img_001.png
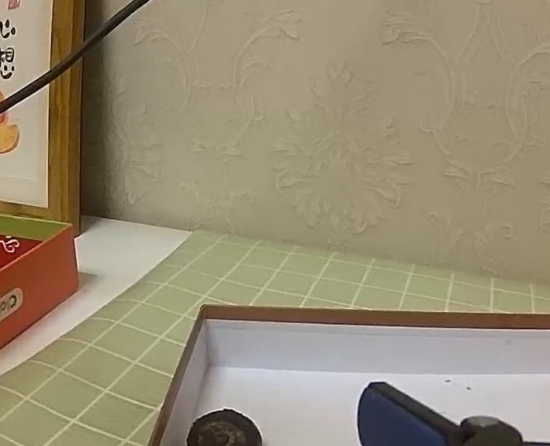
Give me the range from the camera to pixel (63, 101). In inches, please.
22.3 inches
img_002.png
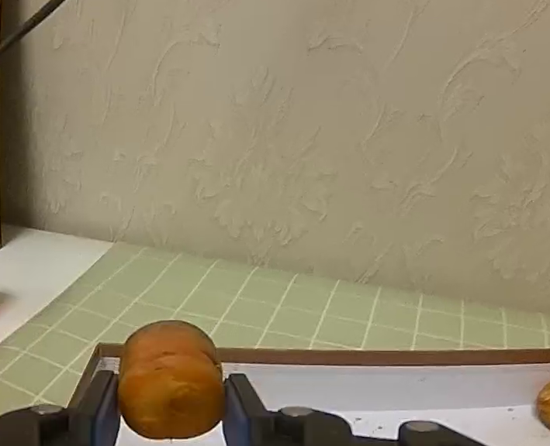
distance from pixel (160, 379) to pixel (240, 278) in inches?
14.8 inches
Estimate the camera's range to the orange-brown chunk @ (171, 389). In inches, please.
5.4 inches
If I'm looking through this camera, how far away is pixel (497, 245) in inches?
19.8 inches
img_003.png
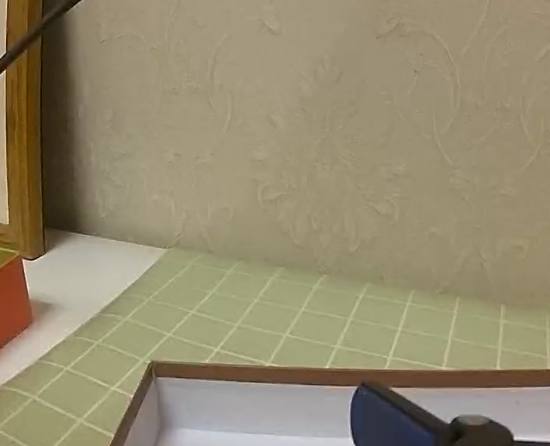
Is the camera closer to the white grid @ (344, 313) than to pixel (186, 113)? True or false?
True
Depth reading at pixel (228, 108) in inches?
20.0 inches
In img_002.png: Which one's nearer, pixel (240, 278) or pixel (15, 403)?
Pixel (15, 403)
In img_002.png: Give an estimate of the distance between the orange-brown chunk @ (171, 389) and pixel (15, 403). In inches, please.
10.1 inches
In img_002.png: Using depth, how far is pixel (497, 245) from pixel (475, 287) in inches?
1.8 inches
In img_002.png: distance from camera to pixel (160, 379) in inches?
5.4 inches
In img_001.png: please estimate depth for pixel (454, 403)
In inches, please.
13.4 inches
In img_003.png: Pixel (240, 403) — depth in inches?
12.0 inches
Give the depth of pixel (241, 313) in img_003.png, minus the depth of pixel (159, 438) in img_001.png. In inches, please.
7.1 inches
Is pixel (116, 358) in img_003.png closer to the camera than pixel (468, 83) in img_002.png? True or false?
True
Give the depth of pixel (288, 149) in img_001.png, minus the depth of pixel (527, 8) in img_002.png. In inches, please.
6.1 inches
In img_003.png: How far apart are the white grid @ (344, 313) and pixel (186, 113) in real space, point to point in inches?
9.3 inches
